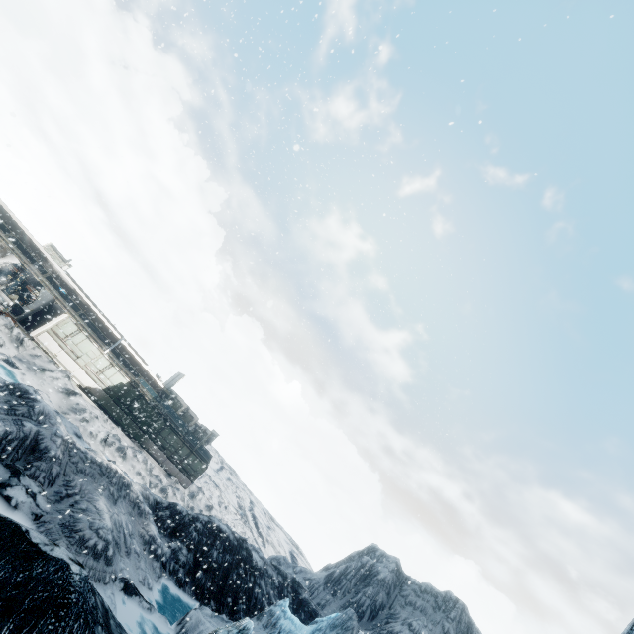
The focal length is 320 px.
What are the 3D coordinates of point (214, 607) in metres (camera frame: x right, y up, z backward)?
(-5.26, -14.92, -16.27)

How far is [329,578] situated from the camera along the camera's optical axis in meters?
31.7

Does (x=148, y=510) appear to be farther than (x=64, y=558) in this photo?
Yes

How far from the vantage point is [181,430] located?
2916cm

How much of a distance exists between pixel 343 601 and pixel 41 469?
1215 inches

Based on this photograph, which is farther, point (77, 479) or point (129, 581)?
point (77, 479)

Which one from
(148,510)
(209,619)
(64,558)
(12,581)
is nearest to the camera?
(12,581)

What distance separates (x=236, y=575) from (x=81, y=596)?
605 inches

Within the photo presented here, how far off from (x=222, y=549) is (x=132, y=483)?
22.9 feet

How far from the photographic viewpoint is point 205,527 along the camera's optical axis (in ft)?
61.9

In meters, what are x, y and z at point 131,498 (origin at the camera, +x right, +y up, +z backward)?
(-8.62, -8.43, -14.70)

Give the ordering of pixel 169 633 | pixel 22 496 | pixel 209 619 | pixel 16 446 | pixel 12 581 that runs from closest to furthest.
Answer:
pixel 12 581, pixel 22 496, pixel 16 446, pixel 169 633, pixel 209 619

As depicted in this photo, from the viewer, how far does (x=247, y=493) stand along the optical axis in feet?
184

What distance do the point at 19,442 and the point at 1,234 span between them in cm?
2106

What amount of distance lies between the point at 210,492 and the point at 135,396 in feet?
58.0

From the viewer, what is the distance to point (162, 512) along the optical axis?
18.0 metres

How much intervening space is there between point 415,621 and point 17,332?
119 ft

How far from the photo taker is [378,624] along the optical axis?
27.5 m

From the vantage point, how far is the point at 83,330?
2570 centimetres

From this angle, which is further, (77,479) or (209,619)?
(209,619)

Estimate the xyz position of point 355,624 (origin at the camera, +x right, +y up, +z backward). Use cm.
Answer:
(158, -1274, -1312)

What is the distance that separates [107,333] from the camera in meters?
28.3

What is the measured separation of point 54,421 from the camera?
41.6 feet
